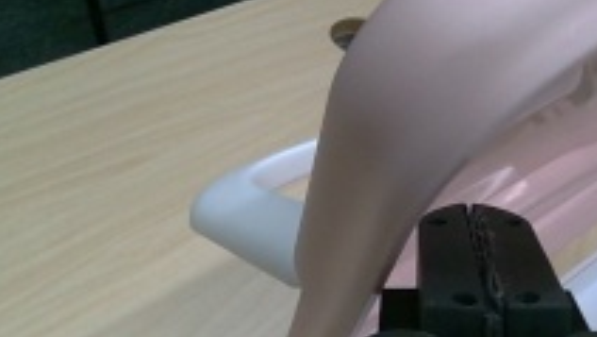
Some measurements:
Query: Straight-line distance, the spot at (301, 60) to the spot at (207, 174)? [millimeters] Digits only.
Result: 136
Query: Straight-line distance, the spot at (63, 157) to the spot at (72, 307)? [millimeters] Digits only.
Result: 113
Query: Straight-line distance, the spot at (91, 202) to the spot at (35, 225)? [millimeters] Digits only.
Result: 33
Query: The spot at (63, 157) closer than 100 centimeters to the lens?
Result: yep
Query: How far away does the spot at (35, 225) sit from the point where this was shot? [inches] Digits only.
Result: 15.5
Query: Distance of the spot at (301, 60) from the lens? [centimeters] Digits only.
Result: 50.7
